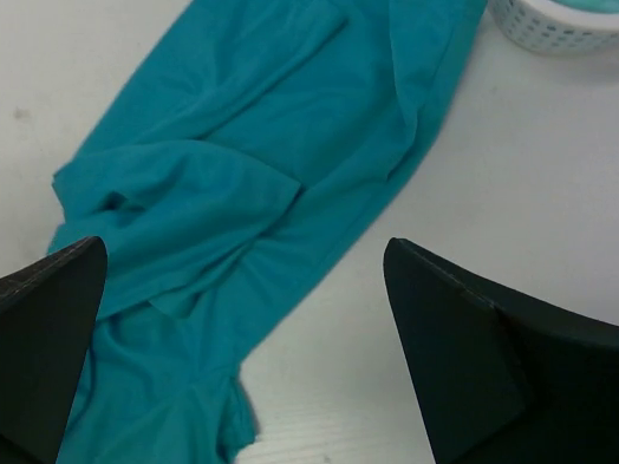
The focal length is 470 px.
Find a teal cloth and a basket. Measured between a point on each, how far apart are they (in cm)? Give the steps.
Teal cloth: at (287, 104), depth: about 41.2 cm
Basket: at (547, 27), depth: about 33.4 cm
Offset across the image: about 18.7 cm
Depth offset = 41.2 - 33.4 = 7.8 cm
Total distance = sqrt(offset across the image^2 + depth offset^2) = sqrt(18.7^2 + 7.8^2) = 20.3 cm
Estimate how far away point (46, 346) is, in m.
0.107
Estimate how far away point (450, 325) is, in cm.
9.9
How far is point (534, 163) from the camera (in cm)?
36.5
